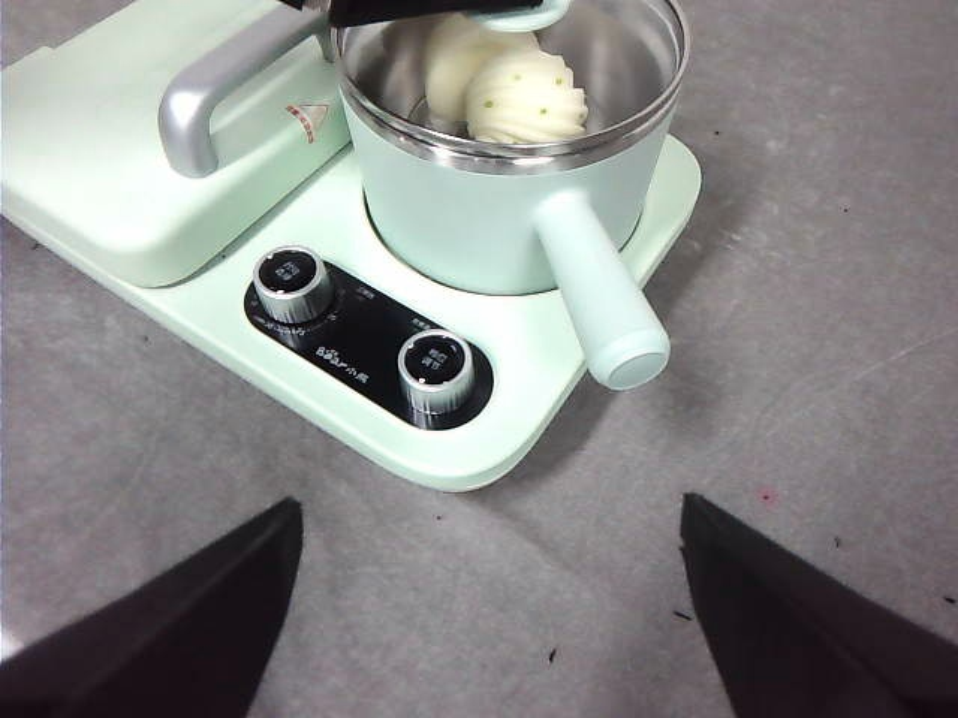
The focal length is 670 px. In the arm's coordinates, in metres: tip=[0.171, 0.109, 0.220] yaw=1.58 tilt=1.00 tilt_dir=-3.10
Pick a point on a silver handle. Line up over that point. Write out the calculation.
Silver handle: pixel (195, 93)
Spot straight below the gripper: (509, 709)
Error right in the image ≈ -0.140 m
Error up in the image ≈ 0.230 m
Image right, in the arm's axes = (cos(yaw), sin(yaw)) = (cos(1.58), sin(1.58)) = (-0.009, 1.000)
Image up, in the arm's axes = (-sin(yaw), cos(yaw)) = (-1.000, -0.009)
Move = error right · image right + error up · image up = -0.140 · (-0.009, 1.000) + 0.230 · (-1.000, -0.009) = (-0.229, -0.142) m
New position = tip + move = (0.171, 0.109) + (-0.229, -0.142) = (-0.058, -0.033) m
Length of the move = √((-0.229)² + (-0.142)²) = 0.269 m
Already lined up (within 0.02 m)? 0.269 ≥ 0.02, so no
